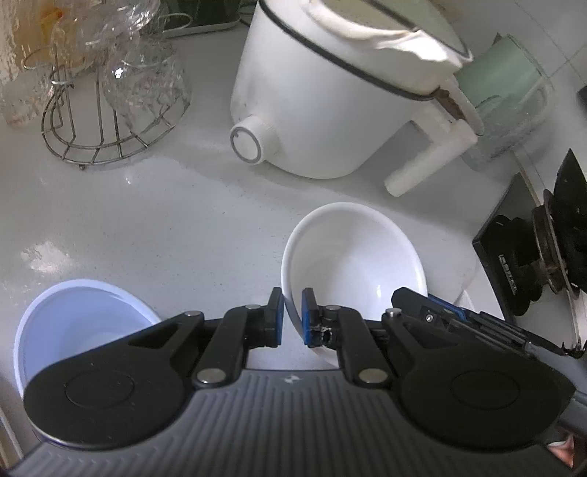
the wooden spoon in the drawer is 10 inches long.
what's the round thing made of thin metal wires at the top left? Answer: a wire rack
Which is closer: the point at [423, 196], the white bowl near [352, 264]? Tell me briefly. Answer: The white bowl near [352, 264] sits closer.
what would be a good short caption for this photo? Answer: robot gripper over a kitchen counter
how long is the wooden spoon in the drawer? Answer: 10 inches
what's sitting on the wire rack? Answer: clear glassware
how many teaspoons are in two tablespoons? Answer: there are six teaspoons in two us tablespoons.
